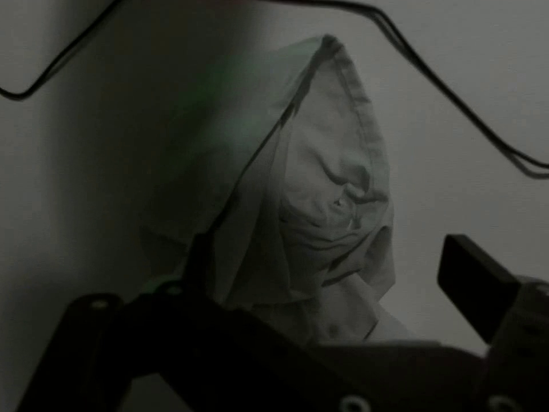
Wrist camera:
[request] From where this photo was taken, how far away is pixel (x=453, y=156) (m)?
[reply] about 0.337 meters
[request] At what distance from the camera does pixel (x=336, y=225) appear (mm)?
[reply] about 330 millimeters
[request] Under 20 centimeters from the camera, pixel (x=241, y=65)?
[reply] no
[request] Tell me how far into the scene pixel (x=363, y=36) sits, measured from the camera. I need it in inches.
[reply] about 12.6 inches
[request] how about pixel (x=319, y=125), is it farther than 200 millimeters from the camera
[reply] yes
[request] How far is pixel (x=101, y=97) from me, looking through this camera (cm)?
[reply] about 35.6 centimeters
